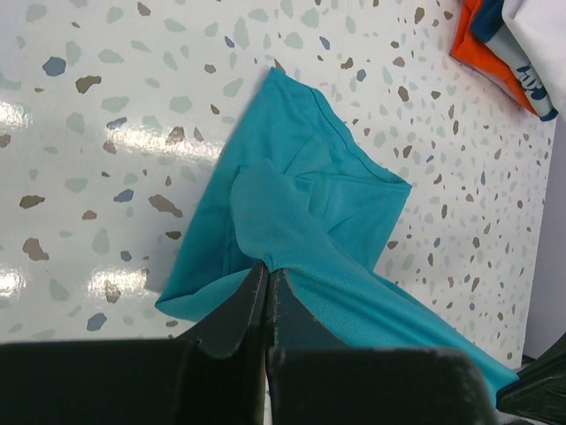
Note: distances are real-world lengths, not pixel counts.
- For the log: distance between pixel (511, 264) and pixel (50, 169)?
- 67.1 cm
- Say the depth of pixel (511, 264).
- 59.5 cm
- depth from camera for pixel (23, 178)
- 24.4 cm
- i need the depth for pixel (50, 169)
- 25.1 cm
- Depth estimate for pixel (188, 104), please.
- 29.7 cm
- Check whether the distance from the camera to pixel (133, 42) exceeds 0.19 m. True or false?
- true
